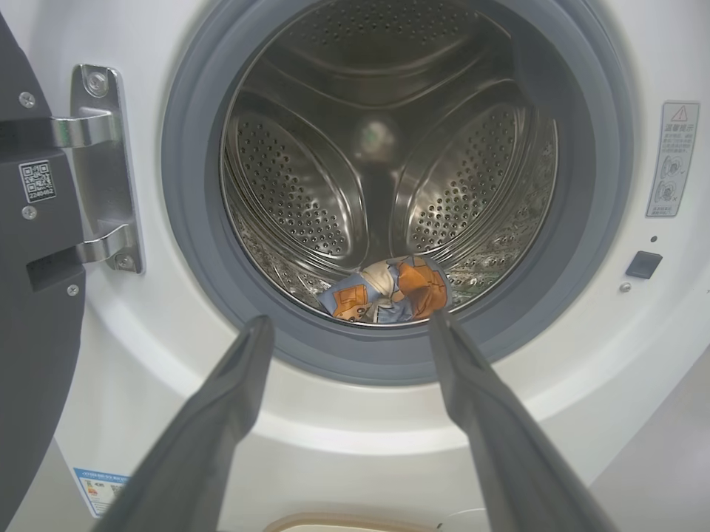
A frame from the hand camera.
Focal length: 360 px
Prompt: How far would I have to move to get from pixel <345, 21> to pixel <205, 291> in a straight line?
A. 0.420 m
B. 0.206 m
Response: A. 0.420 m

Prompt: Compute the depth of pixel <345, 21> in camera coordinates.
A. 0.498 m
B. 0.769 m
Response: A. 0.498 m

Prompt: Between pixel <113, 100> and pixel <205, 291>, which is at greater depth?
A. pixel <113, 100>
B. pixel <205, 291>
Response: B. pixel <205, 291>

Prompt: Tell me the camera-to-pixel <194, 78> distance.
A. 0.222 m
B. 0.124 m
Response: A. 0.222 m

